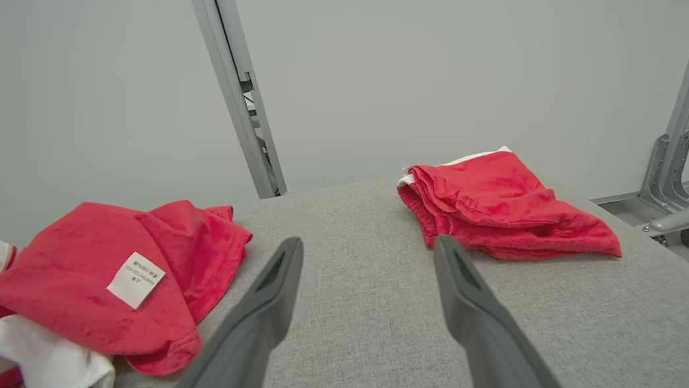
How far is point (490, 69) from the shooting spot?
0.674 m

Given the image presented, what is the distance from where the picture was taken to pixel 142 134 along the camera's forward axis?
2.195ft

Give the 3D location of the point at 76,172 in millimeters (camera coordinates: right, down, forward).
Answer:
(-550, -45, 684)

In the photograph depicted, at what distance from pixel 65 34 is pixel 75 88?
9.5cm

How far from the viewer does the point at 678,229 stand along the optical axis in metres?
0.720

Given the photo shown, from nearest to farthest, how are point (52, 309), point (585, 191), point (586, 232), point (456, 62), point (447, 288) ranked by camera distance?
point (447, 288)
point (52, 309)
point (586, 232)
point (456, 62)
point (585, 191)

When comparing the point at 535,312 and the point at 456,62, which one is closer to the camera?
the point at 535,312

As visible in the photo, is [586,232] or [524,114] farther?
[524,114]

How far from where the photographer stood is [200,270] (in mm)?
285

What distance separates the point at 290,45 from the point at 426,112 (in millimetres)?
314

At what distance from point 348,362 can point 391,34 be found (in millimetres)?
608

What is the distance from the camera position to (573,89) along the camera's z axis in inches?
27.74

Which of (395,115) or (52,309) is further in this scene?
(395,115)

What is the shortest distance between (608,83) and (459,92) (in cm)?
36.2

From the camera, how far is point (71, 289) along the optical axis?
0.711 feet

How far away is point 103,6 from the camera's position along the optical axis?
56.9 centimetres

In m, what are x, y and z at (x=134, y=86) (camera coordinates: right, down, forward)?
(-0.399, -0.204, 0.631)

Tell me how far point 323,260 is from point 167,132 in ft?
1.764

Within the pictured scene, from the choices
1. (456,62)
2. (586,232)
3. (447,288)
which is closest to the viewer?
(447,288)

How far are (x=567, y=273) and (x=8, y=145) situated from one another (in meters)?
0.939

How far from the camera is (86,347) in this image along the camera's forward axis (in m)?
0.206

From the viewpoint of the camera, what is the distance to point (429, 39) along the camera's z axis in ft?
2.108

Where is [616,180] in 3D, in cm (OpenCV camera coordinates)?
(73.1, -3.5, 82.2)
